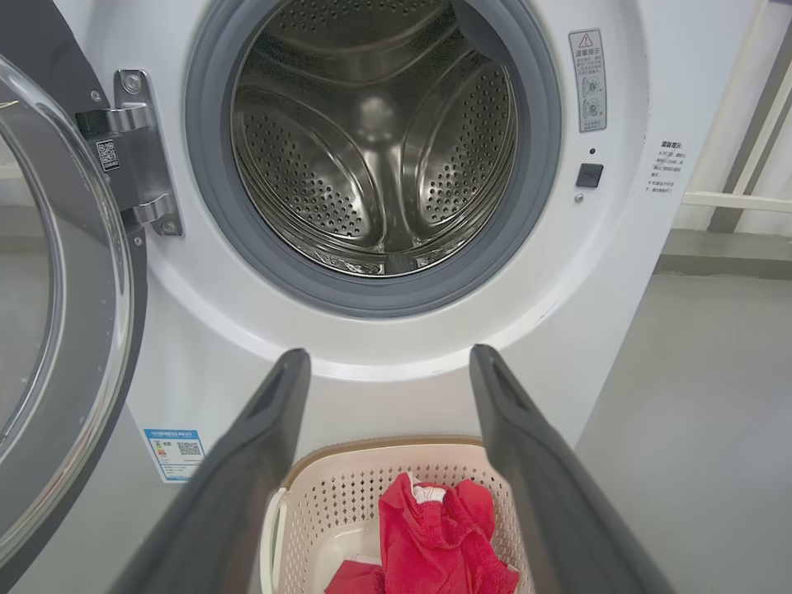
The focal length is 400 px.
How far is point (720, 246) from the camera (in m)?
1.279
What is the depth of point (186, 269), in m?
0.400
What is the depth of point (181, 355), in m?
0.436
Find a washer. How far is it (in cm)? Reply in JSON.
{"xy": [176, 143], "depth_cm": 34.2}
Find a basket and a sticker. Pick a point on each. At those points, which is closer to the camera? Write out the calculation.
Basket: at (320, 520), depth ~ 51.2 cm
Sticker: at (587, 52), depth ~ 31.4 cm
Compare the depths: 31.4 < 51.2
Closer to the camera: sticker
